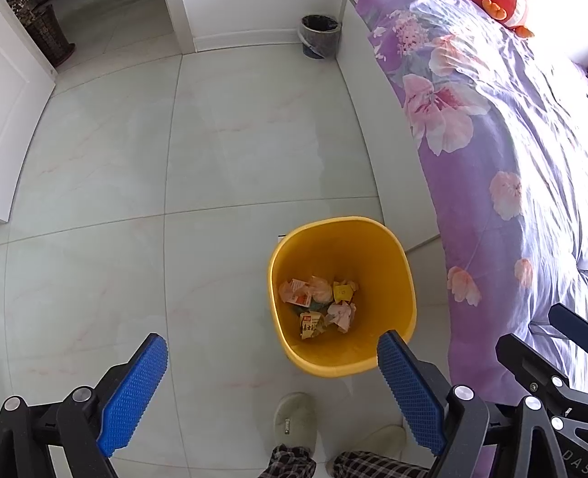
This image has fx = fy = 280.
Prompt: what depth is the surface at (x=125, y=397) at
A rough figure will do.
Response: 7 cm

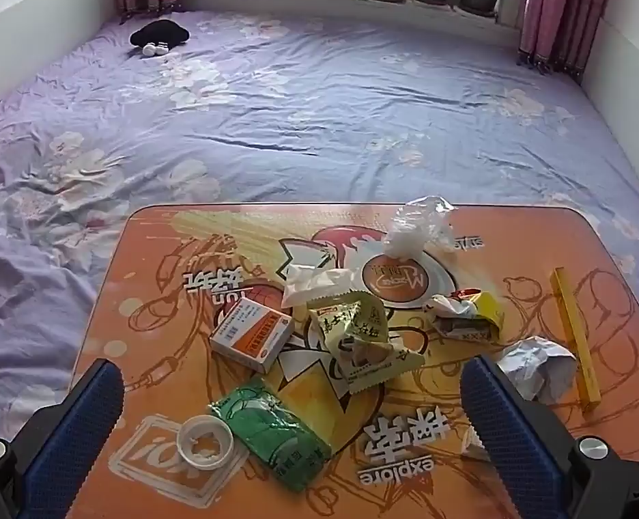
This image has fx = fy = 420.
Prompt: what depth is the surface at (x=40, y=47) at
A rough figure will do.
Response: 118 cm

